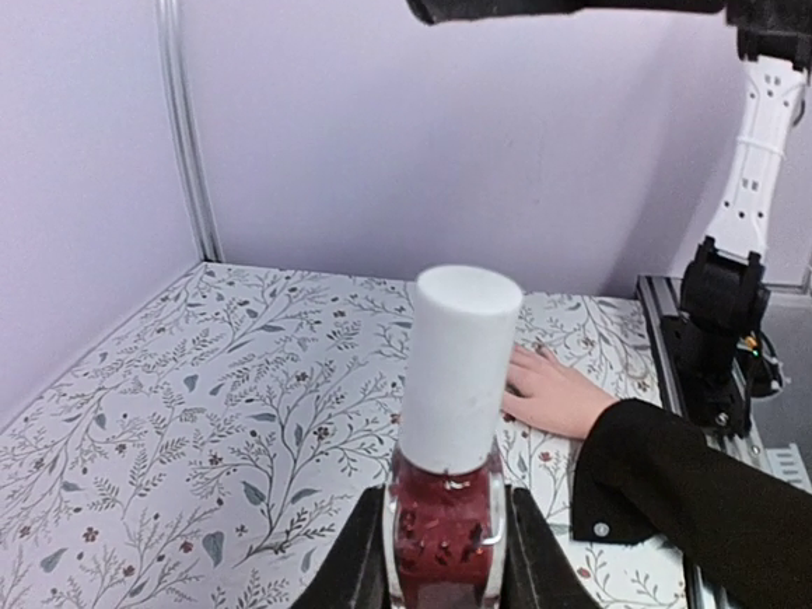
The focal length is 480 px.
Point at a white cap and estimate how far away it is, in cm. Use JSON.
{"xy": [465, 304], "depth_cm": 6.4}
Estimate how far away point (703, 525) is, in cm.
27.2
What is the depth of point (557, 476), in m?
0.367
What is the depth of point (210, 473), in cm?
36.8
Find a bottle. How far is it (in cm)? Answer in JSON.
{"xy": [445, 503], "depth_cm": 7.1}
